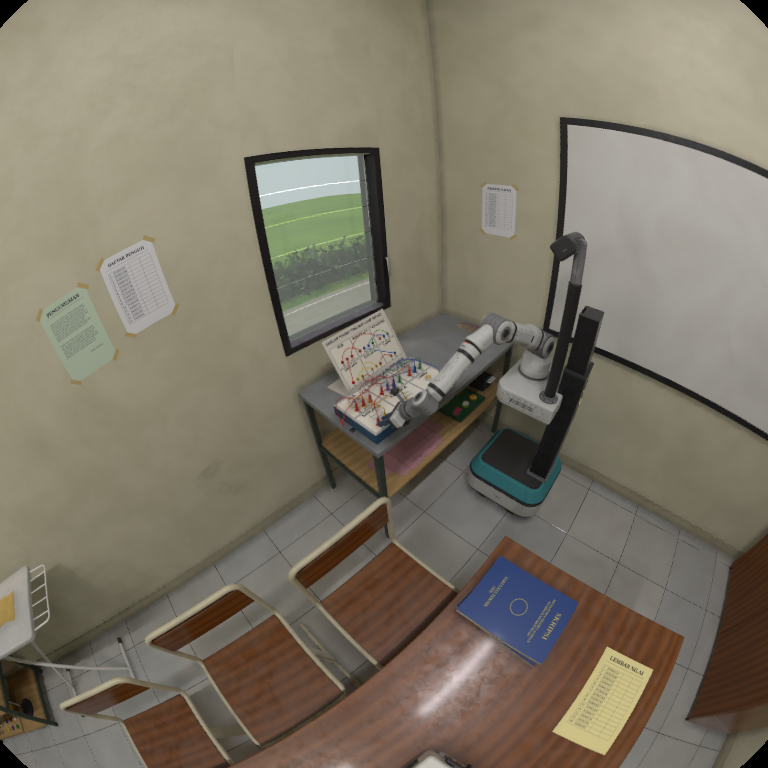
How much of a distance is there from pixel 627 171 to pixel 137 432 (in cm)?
237.3

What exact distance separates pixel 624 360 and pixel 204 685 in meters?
2.801

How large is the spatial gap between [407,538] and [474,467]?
0.573m

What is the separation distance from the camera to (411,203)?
5.131 ft

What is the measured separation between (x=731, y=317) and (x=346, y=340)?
1.874m

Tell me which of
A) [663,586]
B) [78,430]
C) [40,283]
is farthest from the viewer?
[663,586]

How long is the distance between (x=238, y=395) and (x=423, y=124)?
1751mm

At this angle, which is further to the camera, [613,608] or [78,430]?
[78,430]

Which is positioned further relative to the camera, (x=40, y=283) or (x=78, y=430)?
(x=78, y=430)

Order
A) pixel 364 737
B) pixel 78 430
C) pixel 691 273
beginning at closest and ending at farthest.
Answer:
pixel 364 737 → pixel 78 430 → pixel 691 273

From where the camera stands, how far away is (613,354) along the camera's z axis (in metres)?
1.367

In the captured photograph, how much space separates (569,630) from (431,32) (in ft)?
9.262

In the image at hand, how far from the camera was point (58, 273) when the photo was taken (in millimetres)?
581

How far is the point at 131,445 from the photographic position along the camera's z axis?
0.990m

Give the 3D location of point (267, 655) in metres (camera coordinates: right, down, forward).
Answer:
(-0.435, 1.014, 0.813)

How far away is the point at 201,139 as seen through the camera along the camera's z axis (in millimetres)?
739

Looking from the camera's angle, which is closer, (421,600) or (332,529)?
(421,600)

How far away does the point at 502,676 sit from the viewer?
1.765ft

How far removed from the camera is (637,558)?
1.267m

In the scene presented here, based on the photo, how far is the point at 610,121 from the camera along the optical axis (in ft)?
2.607

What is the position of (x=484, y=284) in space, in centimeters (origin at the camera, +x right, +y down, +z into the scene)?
(61.9, -61.3, 181.4)

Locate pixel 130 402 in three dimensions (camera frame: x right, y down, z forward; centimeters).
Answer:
(-97.8, 7.1, 94.2)

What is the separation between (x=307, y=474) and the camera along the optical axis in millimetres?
1843
